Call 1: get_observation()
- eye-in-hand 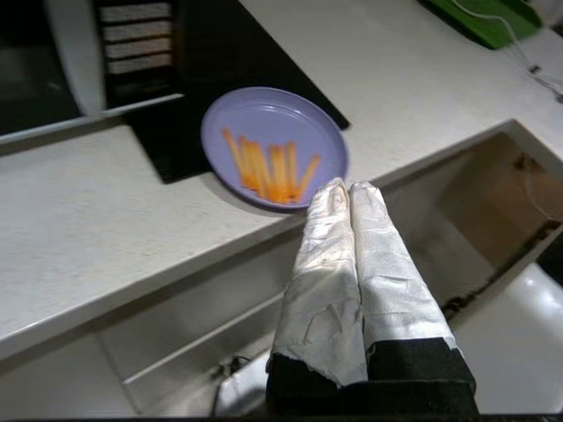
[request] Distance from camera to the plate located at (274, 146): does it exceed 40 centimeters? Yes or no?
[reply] yes
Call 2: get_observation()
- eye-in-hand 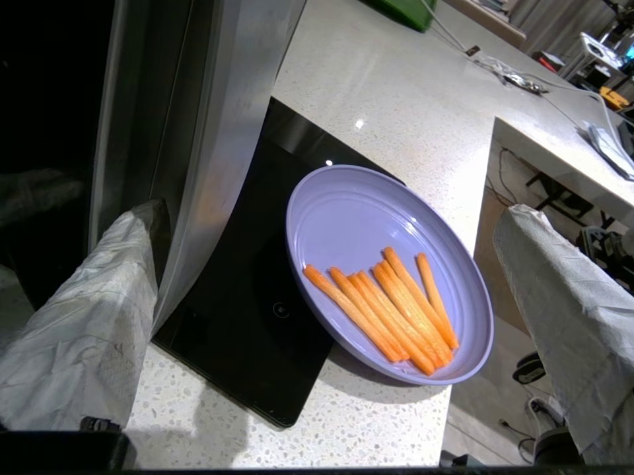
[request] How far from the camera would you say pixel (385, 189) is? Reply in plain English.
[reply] 42.0 centimeters or so.
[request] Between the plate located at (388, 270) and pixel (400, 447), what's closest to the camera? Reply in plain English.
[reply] Closer: pixel (400, 447)
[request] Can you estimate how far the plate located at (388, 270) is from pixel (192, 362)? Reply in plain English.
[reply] roughly 18.1 centimeters
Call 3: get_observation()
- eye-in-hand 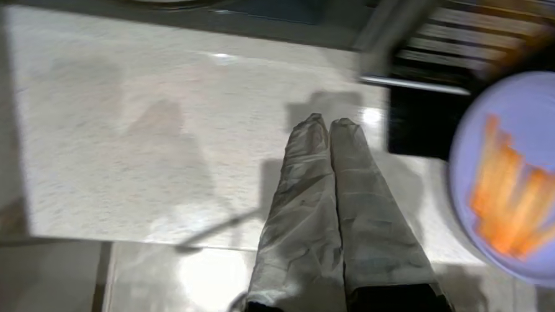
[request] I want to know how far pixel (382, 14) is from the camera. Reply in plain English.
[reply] Maybe 30.5 centimeters.
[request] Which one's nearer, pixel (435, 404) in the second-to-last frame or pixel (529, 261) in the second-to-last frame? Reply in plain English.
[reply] Pixel (529, 261) in the second-to-last frame is in front.
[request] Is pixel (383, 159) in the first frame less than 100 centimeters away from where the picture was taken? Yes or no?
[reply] yes
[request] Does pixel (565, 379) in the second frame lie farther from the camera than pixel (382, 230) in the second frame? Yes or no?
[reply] no
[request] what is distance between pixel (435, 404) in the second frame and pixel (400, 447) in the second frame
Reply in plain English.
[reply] Roughly 5.0 centimeters in a straight line.
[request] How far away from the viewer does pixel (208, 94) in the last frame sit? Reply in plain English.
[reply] It's roughly 39.7 centimeters from the lens.
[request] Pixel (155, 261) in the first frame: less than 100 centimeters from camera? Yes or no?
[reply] yes
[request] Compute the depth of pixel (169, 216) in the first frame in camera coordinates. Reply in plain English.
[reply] Pixel (169, 216) in the first frame sits about 45.3 centimeters away.
